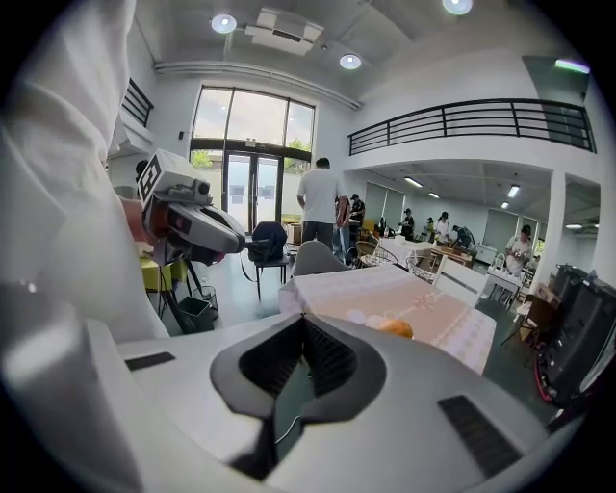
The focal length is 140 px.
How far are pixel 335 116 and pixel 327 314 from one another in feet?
18.31

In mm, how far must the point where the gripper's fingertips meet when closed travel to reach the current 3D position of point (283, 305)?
603

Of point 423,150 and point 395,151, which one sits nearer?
point 423,150

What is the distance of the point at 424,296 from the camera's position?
1.807 feet

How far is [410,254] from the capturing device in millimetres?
1698

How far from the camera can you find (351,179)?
466.0cm

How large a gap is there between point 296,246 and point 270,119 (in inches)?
147.34

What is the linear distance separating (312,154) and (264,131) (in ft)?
5.17

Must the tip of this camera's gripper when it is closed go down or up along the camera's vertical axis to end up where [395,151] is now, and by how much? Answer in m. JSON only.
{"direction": "up", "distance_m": 2.290}

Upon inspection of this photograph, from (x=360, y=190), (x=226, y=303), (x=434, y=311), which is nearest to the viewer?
(x=434, y=311)

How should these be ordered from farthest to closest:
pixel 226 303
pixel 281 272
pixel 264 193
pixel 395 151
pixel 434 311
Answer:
pixel 264 193 > pixel 395 151 > pixel 281 272 > pixel 226 303 > pixel 434 311

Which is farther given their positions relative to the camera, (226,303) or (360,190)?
(360,190)

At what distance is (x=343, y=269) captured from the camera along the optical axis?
1.21 metres

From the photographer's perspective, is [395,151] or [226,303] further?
[395,151]

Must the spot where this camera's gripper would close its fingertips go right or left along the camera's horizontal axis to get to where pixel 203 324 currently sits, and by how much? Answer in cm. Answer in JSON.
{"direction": "left", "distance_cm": 80.4}

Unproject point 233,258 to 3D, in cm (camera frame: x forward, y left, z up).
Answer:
(263.0, 144.5, -29.3)

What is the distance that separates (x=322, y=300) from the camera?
516mm

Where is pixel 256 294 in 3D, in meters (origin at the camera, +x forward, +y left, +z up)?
(1.724, 0.650, -0.640)

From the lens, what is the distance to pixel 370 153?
3.58 m

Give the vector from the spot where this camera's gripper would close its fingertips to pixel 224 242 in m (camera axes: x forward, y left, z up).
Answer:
(0.038, 0.083, 0.054)

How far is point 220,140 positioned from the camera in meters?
3.02

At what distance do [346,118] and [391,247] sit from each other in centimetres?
472.7

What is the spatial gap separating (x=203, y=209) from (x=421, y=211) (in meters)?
7.44

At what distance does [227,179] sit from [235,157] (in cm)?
64.6

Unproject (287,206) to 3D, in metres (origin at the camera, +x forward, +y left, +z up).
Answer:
(4.388, 0.641, 1.140)

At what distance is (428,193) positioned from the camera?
16.168 ft

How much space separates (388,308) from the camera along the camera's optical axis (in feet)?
1.58
